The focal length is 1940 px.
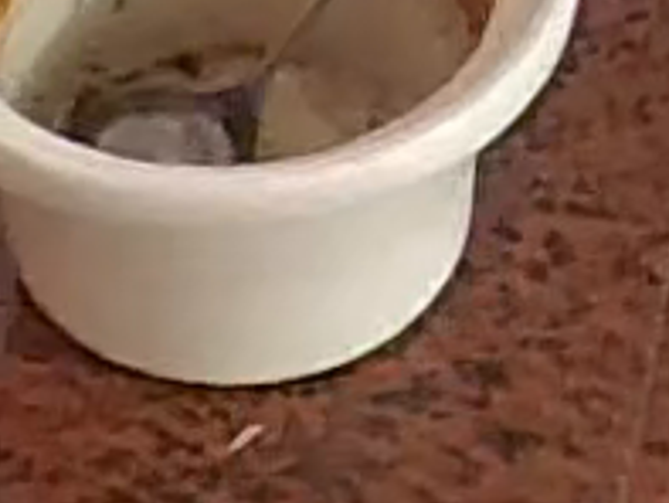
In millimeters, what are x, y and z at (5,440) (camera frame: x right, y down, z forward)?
(-104, 60, 606)

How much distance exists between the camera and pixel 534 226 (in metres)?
0.665

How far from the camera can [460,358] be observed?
631 millimetres

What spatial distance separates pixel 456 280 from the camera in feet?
2.129

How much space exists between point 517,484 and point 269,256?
0.341ft

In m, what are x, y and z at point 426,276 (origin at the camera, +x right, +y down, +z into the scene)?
(0.030, 0.008, 0.636)

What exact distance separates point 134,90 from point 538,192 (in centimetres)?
14.7

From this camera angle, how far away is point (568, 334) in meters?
0.635

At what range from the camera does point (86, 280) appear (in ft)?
2.084

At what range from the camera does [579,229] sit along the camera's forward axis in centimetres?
66.3

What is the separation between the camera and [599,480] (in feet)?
1.975

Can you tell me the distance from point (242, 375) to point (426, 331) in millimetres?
62

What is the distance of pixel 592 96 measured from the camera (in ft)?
2.297

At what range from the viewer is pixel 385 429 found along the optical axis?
616 millimetres

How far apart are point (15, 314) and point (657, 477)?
212mm

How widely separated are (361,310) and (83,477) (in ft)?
0.340

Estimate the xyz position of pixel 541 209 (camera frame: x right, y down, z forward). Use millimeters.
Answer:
(70, -14, 669)
